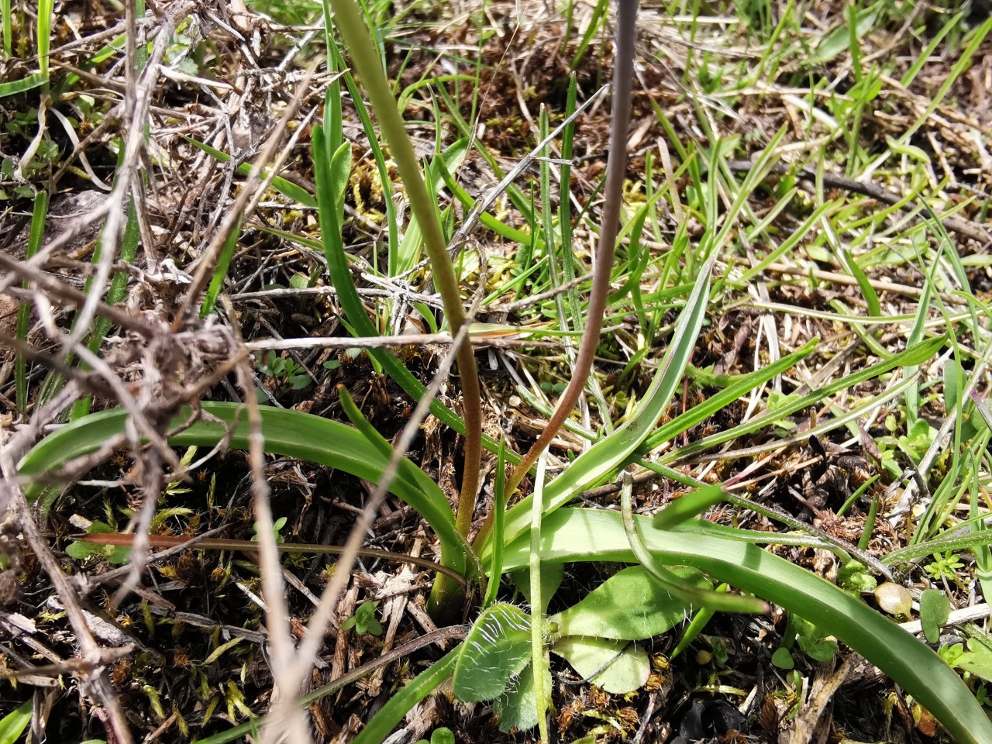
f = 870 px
need width of the broad green leaf seen at (278, 442)
Measure in cm. Reply in plain English.
Probably around 1.1 cm.
Could you estimate how far the broad green leaf seen at (278, 442) is from the camera in cm? Reply in plain English.
21.7 cm.
Quick one: depth of the thin dry stick seen at (244, 201) in cm? Reply in plain English.
19.8 cm, roughly.
